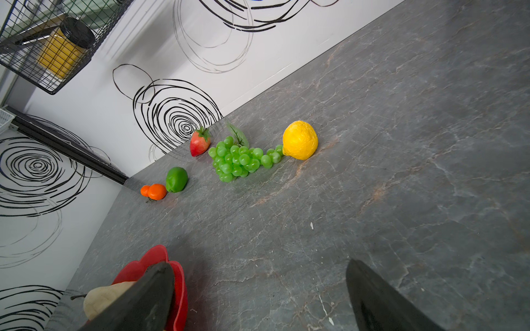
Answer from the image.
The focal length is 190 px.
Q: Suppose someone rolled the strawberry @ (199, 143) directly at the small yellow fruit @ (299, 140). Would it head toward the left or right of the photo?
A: right
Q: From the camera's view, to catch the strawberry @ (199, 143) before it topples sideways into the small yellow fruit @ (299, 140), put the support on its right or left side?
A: right
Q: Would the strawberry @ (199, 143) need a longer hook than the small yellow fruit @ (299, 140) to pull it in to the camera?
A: yes
